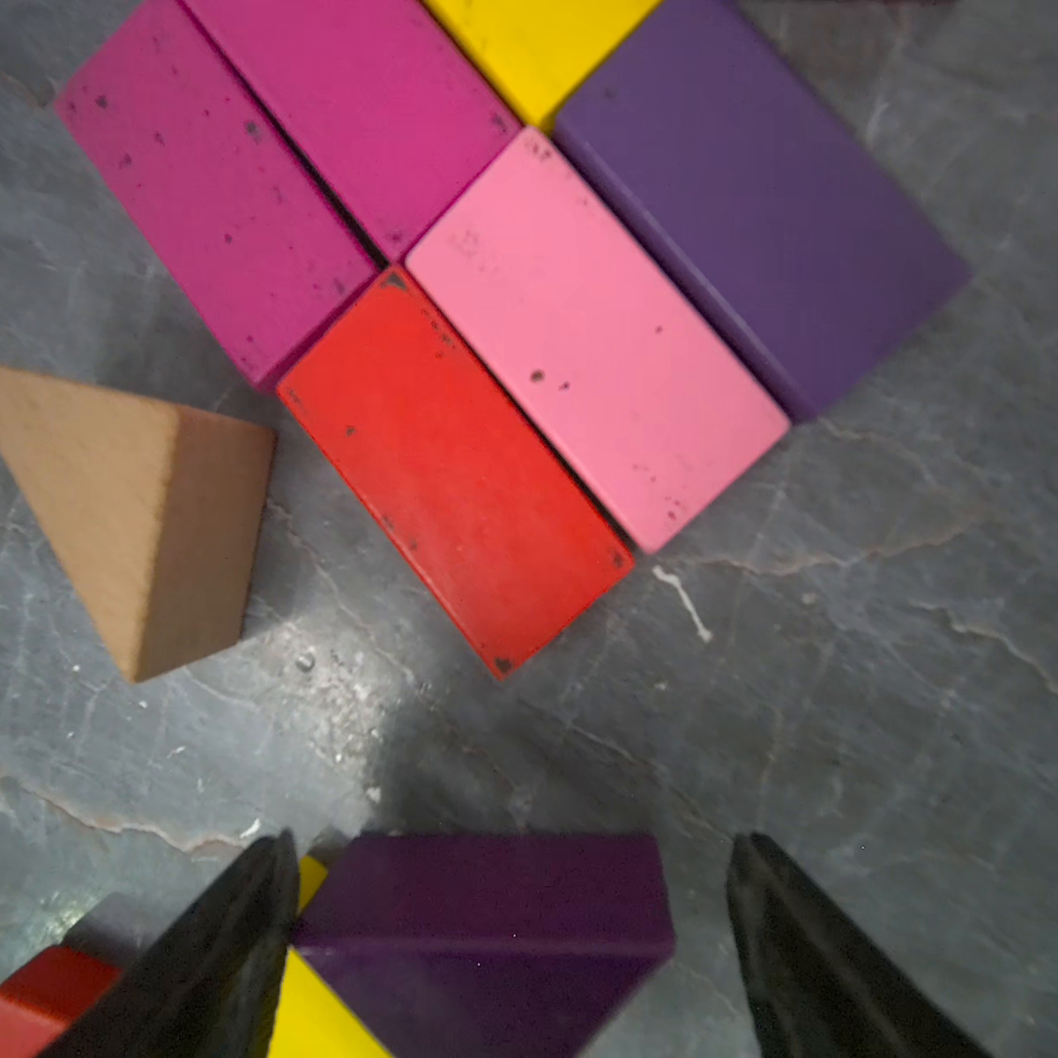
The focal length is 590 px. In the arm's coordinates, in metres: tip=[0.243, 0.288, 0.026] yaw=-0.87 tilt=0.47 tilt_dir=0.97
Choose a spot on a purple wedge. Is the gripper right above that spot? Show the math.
Purple wedge: pixel (489, 916)
Going straight down, the gripper lands at: (516, 864)
Error right in the image: about -0.003 m
Error up in the image: about -0.004 m
Image right, in the arm's axes = (cos(yaw), sin(yaw)) = (cos(-0.87), sin(-0.87)) = (0.645, -0.764)
Image up, in the arm's axes = (-sin(yaw), cos(yaw)) = (0.764, 0.645)
Move = error right * image right + error up * image up = -0.003 * (0.645, -0.764) + (-0.004) * (0.764, 0.645) = (-0.005, 0.000) m
New position = tip + move = (0.243, 0.288) + (-0.005, 0.000) = (0.238, 0.288) m
Length of the move = sqrt((-0.005)^2 + 0.000^2) = 0.005 m
Lined up (within 0.02 m)? 0.005 < 0.02, so yes
